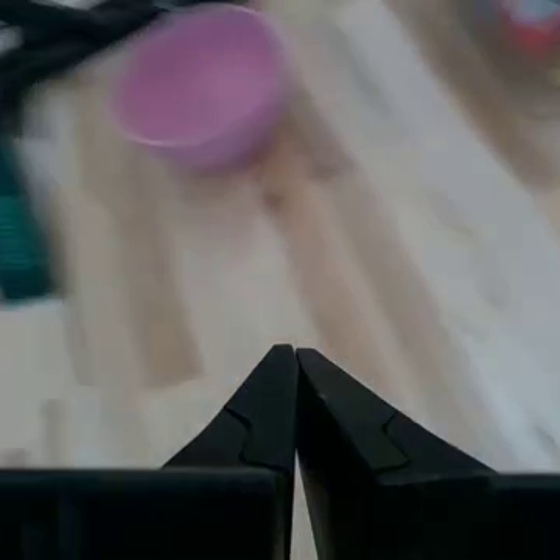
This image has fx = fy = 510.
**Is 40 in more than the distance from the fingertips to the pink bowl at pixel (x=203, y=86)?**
yep

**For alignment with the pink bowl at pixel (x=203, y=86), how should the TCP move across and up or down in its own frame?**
left: 2.2 in and up: 2.5 in

